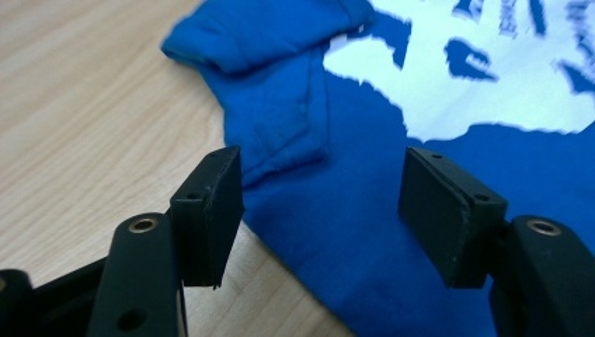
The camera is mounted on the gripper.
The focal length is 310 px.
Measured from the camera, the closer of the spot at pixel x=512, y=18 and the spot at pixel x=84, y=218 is the spot at pixel x=84, y=218.
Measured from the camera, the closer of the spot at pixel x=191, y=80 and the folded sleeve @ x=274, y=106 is the folded sleeve @ x=274, y=106.
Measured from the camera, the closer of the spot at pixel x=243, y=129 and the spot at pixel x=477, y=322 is the spot at pixel x=477, y=322.
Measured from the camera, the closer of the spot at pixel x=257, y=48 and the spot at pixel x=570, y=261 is the spot at pixel x=570, y=261.
